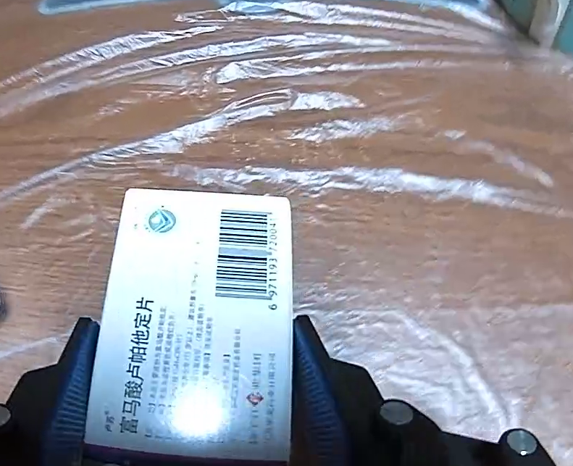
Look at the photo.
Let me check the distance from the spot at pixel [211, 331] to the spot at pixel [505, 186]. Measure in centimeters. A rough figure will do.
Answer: 13
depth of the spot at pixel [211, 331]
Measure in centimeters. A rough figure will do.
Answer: 11
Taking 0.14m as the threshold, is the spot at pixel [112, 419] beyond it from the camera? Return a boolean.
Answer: False
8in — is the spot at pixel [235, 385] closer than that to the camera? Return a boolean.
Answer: True
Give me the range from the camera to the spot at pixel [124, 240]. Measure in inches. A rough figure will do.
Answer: 5
